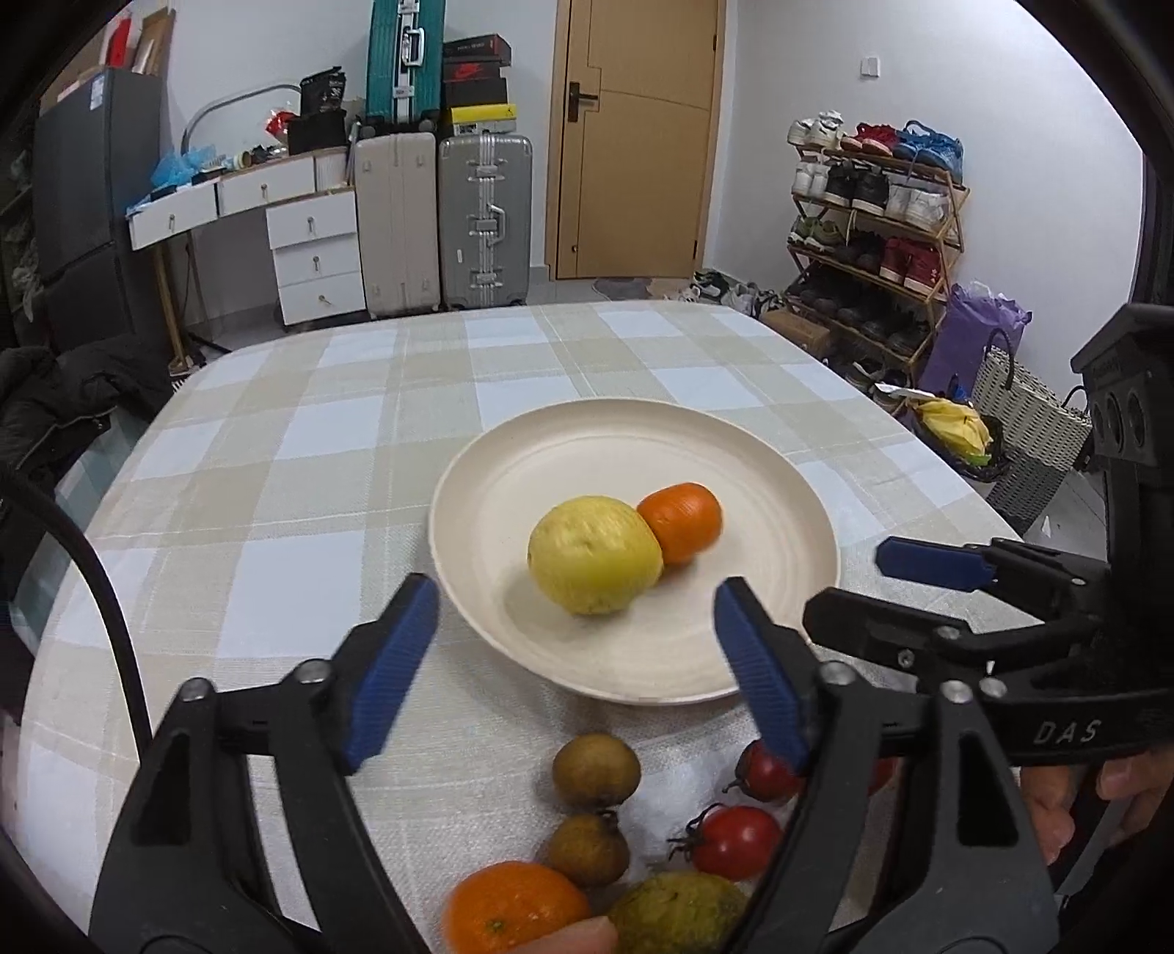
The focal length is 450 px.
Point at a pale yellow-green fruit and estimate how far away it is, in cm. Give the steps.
Location: (593, 555)
Edge pixels: (545, 594), (640, 516)
Apparent span = sqrt((640 - 545)**2 + (594 - 516)**2) = 123 px
Real span ~ 5.3 cm
Distance from the camera = focal length * real span / apparent span = 450 * 5.3 / 123 = 19.4 cm
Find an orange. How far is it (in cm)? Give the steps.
Location: (682, 514)
Edge pixels: (668, 488), (701, 550)
Apparent span = sqrt((701 - 668)**2 + (550 - 488)**2) = 70 px
Real span ~ 3.6 cm
Distance from the camera = focal length * real span / apparent span = 450 * 3.6 / 70 = 23.1 cm
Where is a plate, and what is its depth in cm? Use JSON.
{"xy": [654, 654], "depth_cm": 19.4}
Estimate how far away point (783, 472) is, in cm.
26.6
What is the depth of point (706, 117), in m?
1.68
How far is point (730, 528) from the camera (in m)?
0.26
